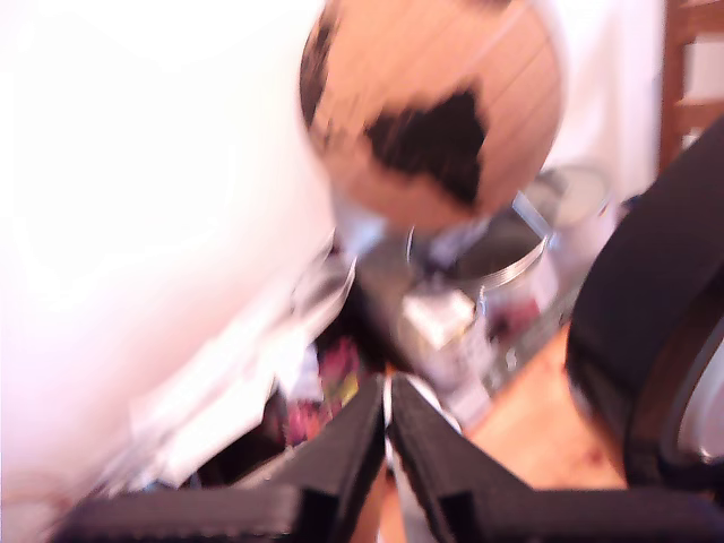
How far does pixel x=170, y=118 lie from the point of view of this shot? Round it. 54 centimetres.
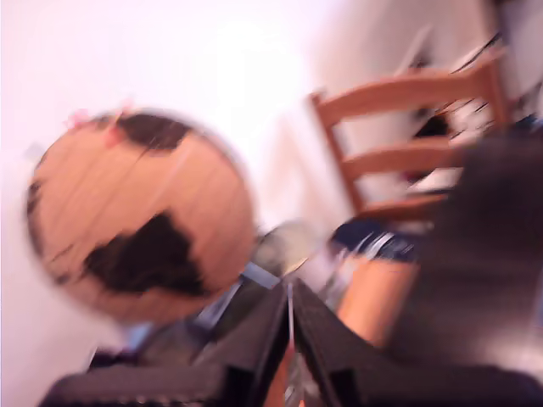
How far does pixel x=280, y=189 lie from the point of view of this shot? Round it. 86 centimetres.
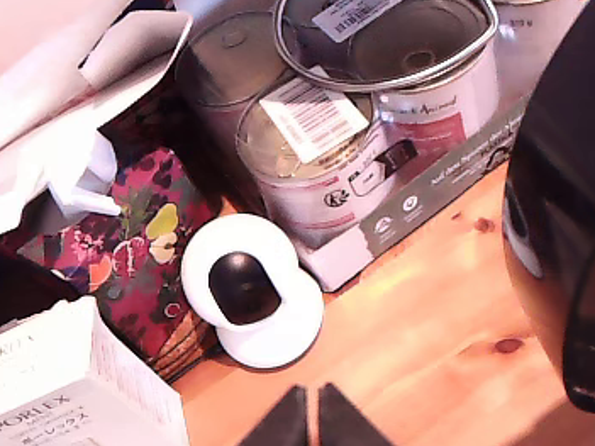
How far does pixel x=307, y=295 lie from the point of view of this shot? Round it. 58 centimetres.
